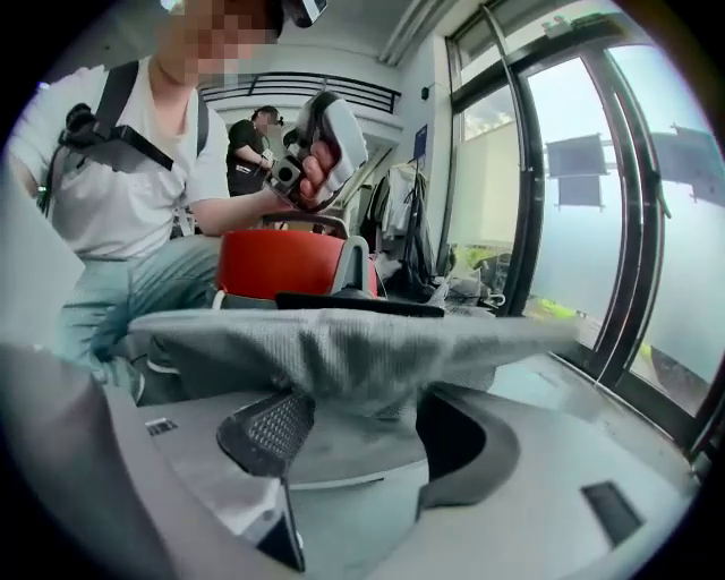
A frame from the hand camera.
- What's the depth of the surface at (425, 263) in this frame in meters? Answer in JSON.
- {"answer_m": 1.52}
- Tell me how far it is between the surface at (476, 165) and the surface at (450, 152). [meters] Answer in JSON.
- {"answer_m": 0.43}
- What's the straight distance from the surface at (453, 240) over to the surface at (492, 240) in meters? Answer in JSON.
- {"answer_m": 0.47}
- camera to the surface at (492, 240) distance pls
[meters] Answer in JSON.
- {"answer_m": 1.22}
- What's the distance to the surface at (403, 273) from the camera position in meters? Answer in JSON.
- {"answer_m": 1.70}
